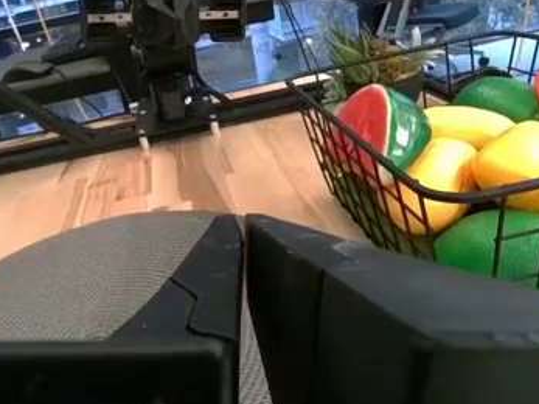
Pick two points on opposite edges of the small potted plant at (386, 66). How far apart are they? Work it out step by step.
Real size ≈ 10.7 cm
Edges: (334, 65), (422, 67)
Apparent size = √((422 − 334)² + (67 − 65)²) = 88 px
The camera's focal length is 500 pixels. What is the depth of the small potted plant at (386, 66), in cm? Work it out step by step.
Distance from the camera = focal length × real size ÷ apparent size = 500 × 10.7 ÷ 88 = 60.8 cm
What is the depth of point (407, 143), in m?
0.330
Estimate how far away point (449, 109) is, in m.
0.399
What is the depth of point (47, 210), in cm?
59.9
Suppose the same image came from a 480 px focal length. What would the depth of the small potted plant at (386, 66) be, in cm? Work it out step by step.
Distance from the camera = focal length × real size ÷ apparent size = 480 × 10.7 ÷ 88 = 58.4 cm
